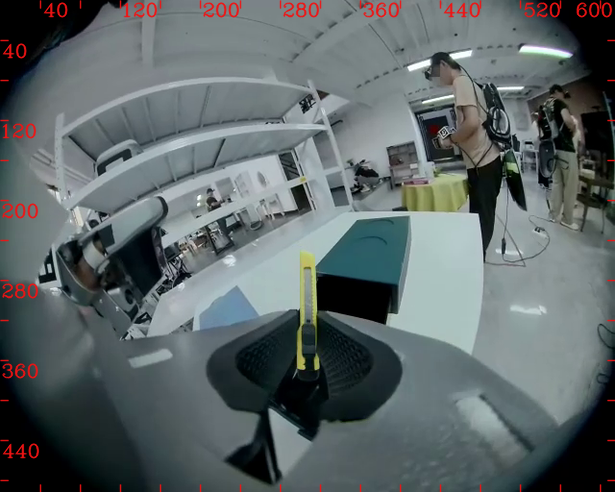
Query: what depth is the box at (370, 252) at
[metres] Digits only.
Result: 0.257
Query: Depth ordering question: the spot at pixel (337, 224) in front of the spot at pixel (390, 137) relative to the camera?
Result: Yes
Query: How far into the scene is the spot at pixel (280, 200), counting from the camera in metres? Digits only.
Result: 4.096
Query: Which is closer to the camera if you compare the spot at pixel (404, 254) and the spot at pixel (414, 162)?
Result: spot at pixel (404, 254)
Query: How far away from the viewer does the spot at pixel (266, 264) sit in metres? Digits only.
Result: 0.511
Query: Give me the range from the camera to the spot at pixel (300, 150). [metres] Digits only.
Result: 1.570
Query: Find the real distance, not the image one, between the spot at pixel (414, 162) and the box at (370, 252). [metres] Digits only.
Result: 4.655
